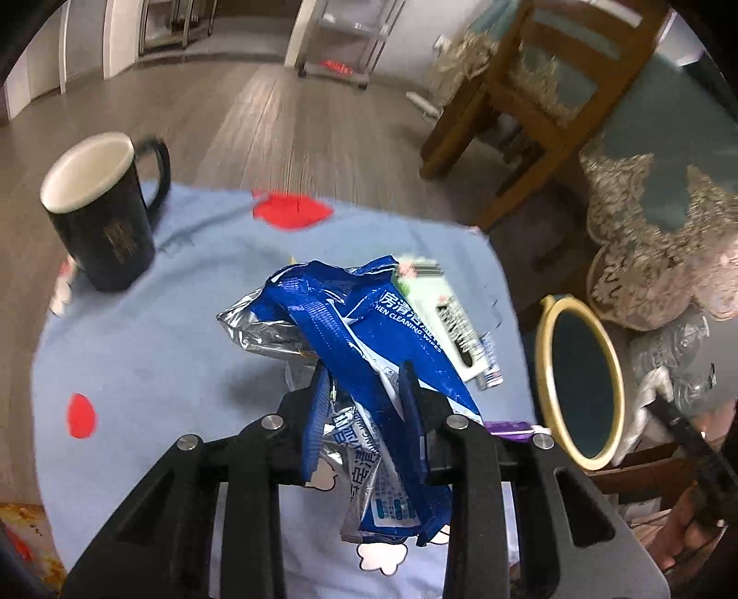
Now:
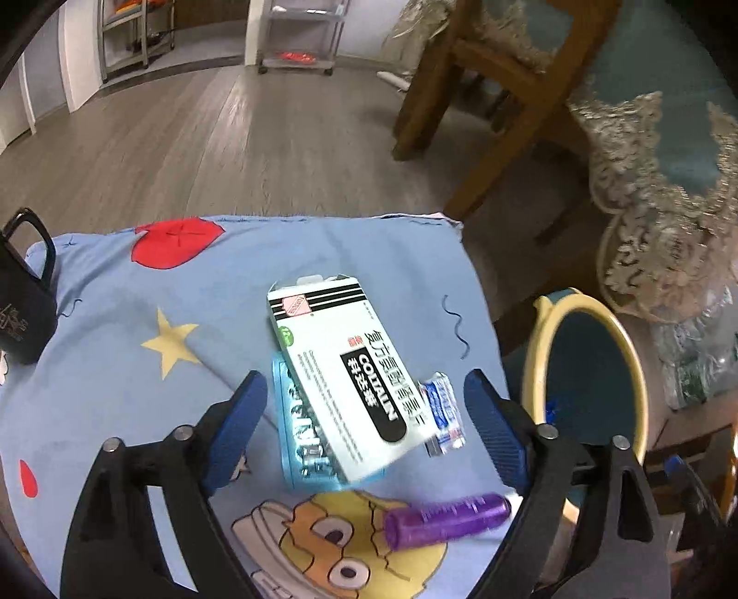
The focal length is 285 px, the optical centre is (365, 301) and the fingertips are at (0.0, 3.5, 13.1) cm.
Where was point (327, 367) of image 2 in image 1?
[429, 312]
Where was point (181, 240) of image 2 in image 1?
[300, 210]
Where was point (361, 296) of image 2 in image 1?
[441, 272]
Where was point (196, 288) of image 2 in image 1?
[315, 249]
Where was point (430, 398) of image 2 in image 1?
[483, 346]
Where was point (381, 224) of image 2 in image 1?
[444, 229]
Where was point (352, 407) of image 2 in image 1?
[445, 338]
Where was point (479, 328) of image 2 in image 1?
[506, 311]
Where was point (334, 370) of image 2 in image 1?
[433, 315]
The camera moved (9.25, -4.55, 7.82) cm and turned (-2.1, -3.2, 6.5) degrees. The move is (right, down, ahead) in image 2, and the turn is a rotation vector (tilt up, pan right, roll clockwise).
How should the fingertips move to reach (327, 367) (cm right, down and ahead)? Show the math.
Match in image 1: (429, 312)
Lens distortion: small
With the camera's turn undone = (429, 312) rotated by (2.1, 3.2, -6.5) degrees = (446, 293)
Parallax in x = 446 - 327 = 119 px
Pixels from centre = 446 - 365 = 81 px
Depth = (focal length × move right - pixels from centre × move ahead) / parallax = (285 × 9.25 - 81 × 7.82) / 119 = (2636.25 - 633.42) / 119 = 2002.83 / 119 = 16.8 cm
Right of the camera = (x - centre x) × depth / focal length = (327 - 365) × 16.8 / 285 = -2.2 cm
Down from the camera = (y - centre y) × depth / focal length = (367 - 301) × 16.8 / 285 = 3.9 cm
From the fingertips = (right, down, depth) - fingertips = (-2.2, 3.9, 16.8) - (0.0, 3.5, 13.1) = (-2.2, 0.4, 3.7) cm
Between the fingers? no
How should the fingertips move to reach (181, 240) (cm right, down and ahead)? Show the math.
Match in image 1: (300, 210)
Lens distortion: too large to triangulate
Depth by eye ≈ 20.1 cm
Right of the camera ≈ -15.6 cm
Down from the camera ≈ -5.2 cm
From the fingertips = (right, down, depth) - fingertips = (-15.6, -5.2, 20.1) - (0.0, 3.5, 13.1) = (-15.6, -8.7, 7.0) cm
Between the fingers? no
